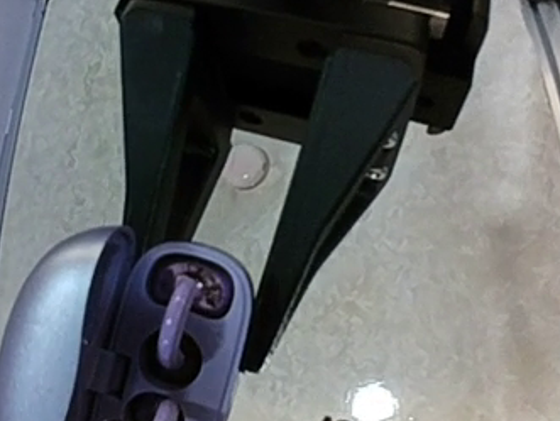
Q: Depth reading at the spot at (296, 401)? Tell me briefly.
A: 526 millimeters or so.
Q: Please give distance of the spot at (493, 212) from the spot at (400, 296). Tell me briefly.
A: 117 millimeters or so.
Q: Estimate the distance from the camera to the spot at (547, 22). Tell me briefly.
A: Around 547 millimeters.
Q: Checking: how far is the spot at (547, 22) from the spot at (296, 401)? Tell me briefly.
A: About 460 millimeters.
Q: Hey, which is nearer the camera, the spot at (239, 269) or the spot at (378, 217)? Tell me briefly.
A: The spot at (239, 269) is closest.
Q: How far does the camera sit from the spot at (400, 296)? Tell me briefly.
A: Somewhere near 524 millimeters.
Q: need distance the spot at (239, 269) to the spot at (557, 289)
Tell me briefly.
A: Around 440 millimeters, point to point.
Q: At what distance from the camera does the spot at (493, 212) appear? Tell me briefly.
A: About 516 millimeters from the camera.
